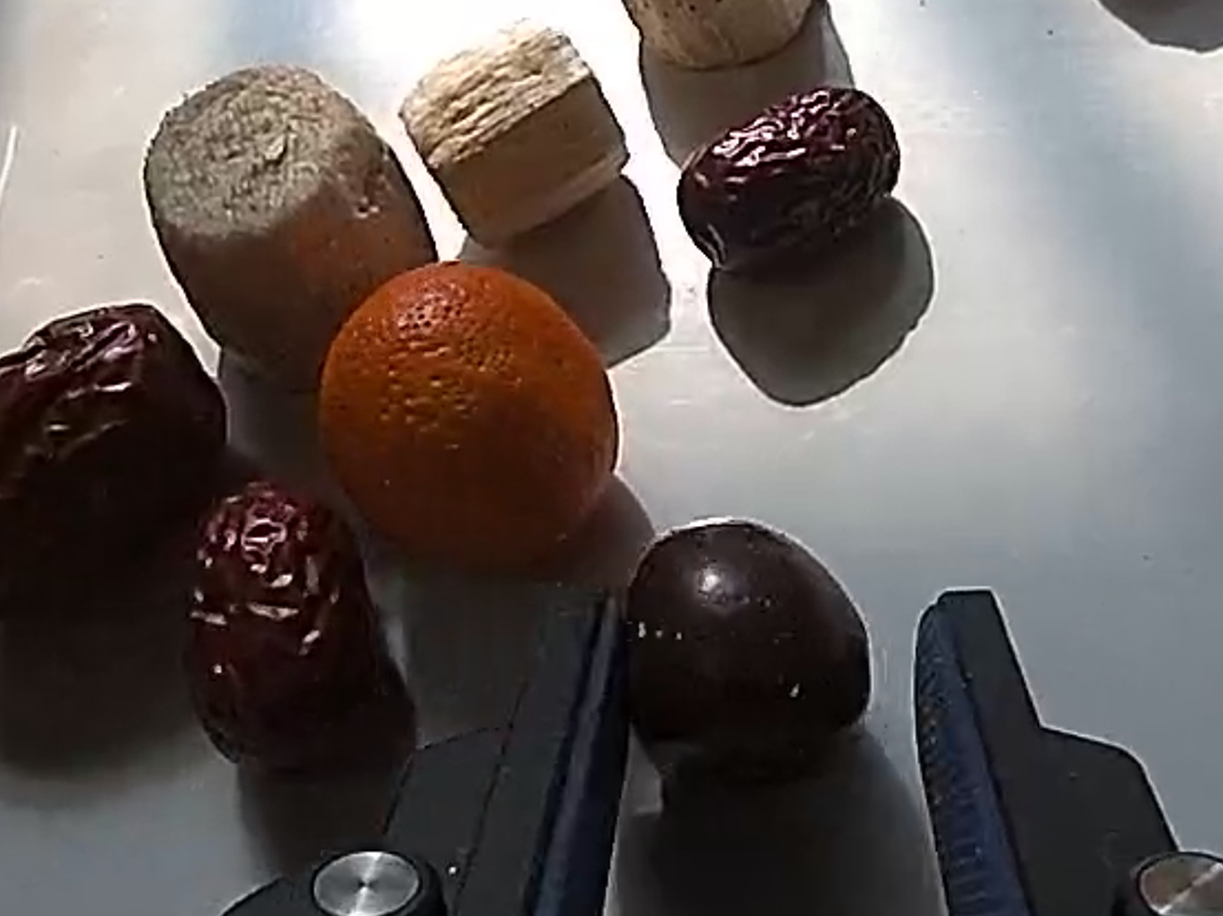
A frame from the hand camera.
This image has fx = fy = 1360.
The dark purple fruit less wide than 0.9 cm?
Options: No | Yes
No
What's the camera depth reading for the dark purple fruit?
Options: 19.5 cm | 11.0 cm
11.0 cm
